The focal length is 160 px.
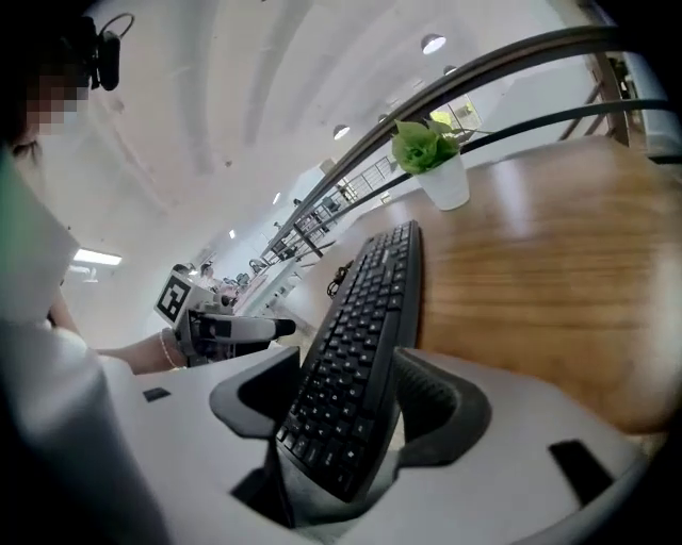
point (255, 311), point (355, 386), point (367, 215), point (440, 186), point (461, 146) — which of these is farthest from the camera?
point (255, 311)

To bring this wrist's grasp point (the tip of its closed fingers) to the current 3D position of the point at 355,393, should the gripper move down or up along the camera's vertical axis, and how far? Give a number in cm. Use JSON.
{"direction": "down", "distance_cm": 6.3}

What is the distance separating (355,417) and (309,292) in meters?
0.388

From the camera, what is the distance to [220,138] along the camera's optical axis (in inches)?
91.40

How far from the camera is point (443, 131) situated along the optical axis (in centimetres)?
22.3

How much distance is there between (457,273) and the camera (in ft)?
0.603

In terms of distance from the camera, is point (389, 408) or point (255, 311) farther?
point (255, 311)

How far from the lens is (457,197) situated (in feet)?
0.879

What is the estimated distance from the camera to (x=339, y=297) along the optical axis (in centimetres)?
26.0

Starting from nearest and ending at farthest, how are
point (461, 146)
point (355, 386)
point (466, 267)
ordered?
point (355, 386) → point (466, 267) → point (461, 146)

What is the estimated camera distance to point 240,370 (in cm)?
6.2

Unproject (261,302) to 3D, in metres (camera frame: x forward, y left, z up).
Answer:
(1.029, 0.575, -0.238)

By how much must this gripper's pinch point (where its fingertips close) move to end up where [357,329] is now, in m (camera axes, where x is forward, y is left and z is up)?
(0.079, -0.022, -0.020)

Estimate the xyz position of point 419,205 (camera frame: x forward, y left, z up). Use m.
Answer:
(0.421, -0.213, 0.179)

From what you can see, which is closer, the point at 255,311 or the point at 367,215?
the point at 367,215

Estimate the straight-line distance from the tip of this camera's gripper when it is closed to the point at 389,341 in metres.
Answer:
0.066

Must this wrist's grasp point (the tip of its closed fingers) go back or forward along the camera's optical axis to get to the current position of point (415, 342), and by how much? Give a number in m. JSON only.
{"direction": "forward", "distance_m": 0.042}

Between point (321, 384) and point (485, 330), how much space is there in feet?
0.561

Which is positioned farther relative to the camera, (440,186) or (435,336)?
(440,186)

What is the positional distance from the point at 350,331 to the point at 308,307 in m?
0.235

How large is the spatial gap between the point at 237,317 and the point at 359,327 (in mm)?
147

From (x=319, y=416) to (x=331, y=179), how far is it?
972 millimetres

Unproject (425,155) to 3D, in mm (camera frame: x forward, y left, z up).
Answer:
(236, -145, 202)

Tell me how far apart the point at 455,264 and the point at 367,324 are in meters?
0.144

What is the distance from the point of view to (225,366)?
63 millimetres

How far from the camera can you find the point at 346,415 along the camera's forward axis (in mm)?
116

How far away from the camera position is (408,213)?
43.3 centimetres
